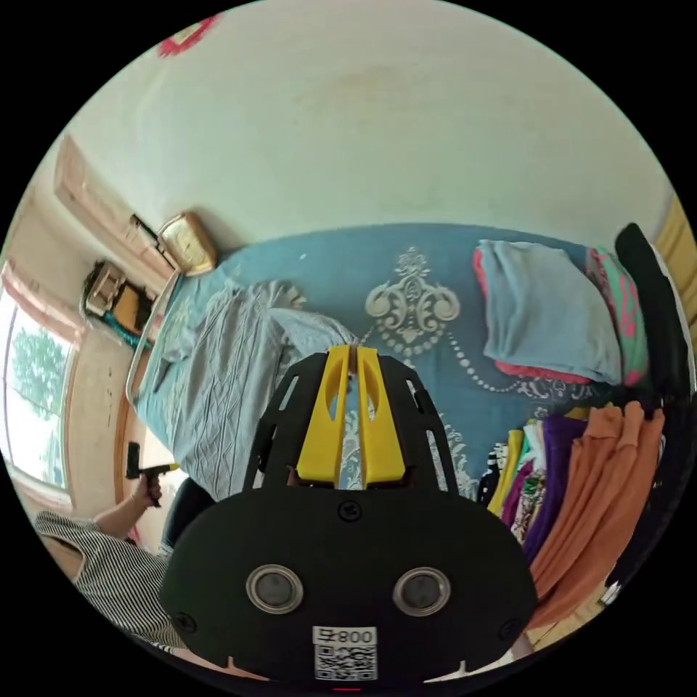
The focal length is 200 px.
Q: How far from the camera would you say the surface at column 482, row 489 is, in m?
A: 0.301 metres
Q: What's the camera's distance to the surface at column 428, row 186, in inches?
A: 19.3 inches
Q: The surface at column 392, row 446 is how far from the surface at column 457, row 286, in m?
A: 0.553 metres
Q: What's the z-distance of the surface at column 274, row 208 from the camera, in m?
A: 0.662 metres
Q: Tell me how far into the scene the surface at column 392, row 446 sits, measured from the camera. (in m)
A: 0.066 metres
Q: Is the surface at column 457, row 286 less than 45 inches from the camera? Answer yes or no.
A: Yes
